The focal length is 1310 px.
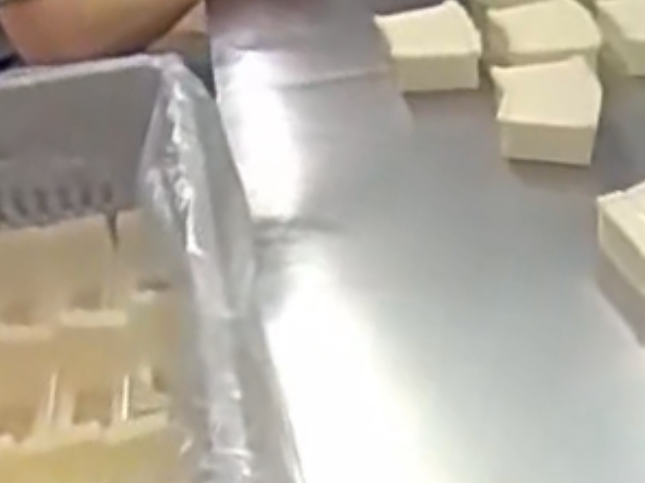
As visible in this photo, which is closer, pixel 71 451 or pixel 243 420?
pixel 243 420

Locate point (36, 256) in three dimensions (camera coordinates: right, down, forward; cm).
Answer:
(-22.4, 1.2, 104.4)

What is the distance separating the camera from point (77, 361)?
91.0cm

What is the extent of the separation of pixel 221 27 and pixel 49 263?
48.5cm

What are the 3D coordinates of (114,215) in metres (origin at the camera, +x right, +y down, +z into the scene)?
(-0.162, -0.021, 1.036)

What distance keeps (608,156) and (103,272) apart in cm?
41.1

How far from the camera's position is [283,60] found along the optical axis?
1312mm

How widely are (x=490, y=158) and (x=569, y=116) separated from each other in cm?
7.8

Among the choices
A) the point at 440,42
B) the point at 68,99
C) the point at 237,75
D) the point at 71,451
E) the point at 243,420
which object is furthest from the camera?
the point at 237,75

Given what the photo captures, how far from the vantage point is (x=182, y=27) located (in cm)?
151.3

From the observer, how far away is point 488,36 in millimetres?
1194

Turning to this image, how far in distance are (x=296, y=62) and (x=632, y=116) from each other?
33.5 cm

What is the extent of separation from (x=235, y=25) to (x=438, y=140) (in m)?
0.389

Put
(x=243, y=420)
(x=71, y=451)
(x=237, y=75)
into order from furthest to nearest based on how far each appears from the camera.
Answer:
(x=237, y=75) > (x=71, y=451) > (x=243, y=420)

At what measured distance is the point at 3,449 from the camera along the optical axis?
83.0 centimetres

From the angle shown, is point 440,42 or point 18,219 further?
point 440,42

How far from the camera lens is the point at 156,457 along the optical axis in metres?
0.810

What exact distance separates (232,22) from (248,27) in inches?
1.34

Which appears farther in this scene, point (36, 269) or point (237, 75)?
point (237, 75)

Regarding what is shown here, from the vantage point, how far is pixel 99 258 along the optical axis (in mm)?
1045

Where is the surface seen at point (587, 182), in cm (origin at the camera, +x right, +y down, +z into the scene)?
(21.5, -4.8, 105.3)

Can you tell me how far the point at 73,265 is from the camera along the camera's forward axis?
104.3 cm

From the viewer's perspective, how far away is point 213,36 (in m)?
1.435
